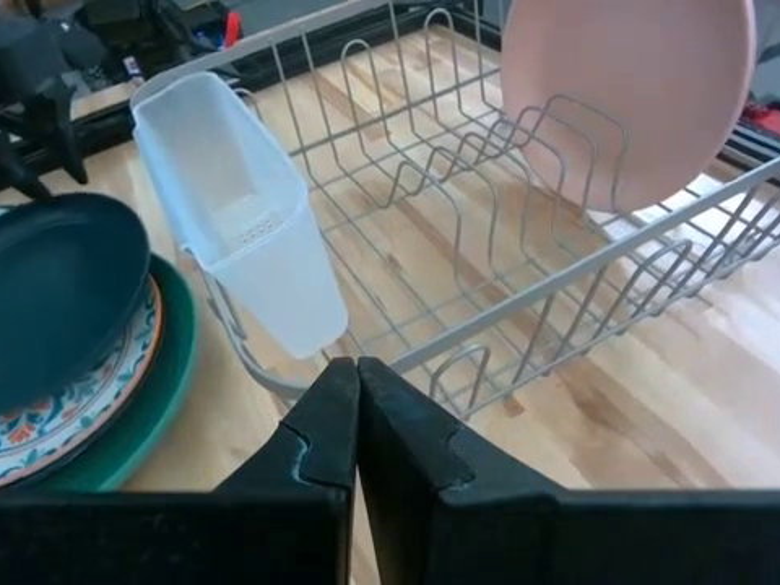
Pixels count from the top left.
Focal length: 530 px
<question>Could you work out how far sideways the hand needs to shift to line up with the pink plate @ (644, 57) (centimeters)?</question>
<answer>right 19.6 cm</answer>
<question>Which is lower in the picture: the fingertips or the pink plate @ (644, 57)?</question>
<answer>the fingertips</answer>
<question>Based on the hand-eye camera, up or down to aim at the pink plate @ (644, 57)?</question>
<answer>up</answer>
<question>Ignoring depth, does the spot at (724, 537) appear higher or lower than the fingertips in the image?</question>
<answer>lower</answer>
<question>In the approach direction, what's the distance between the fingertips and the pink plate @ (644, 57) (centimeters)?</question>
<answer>about 26.9 cm</answer>
